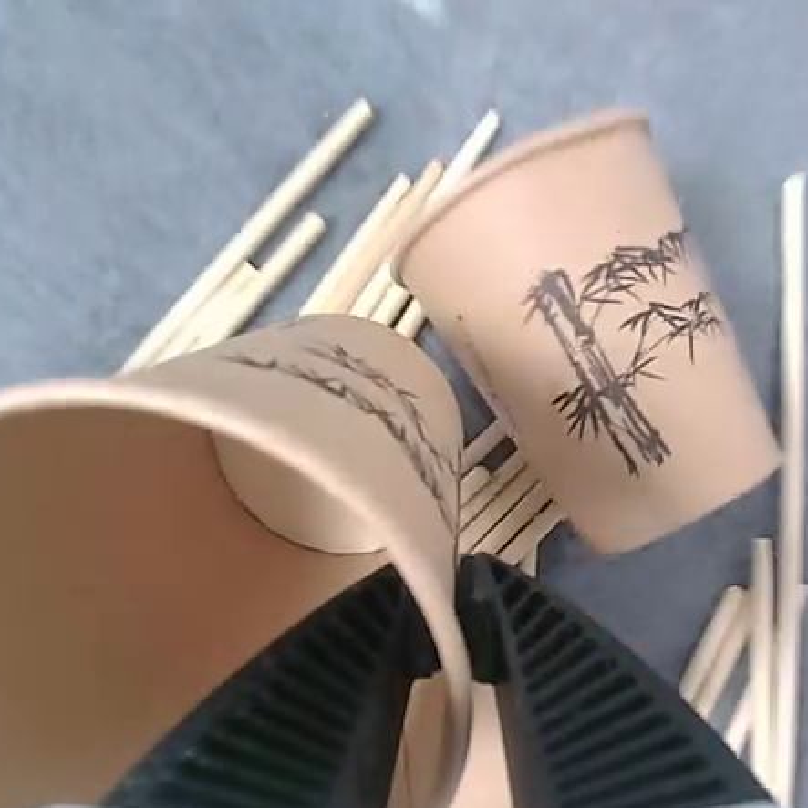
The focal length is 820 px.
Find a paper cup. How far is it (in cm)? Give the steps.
Position in the image: (553, 272)
Edge pixels: (483, 393), (708, 281)
Apparent size = sqrt((708 - 483)^2 + (393 - 281)^2) = 251 px
Physical size ≈ 5.8 cm
Distance from the camera = focal length * physical size / apparent size = 820 * 5.8 / 251 = 18.9 cm
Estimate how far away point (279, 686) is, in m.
0.096
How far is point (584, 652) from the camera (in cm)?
10.7
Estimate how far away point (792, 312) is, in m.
0.254
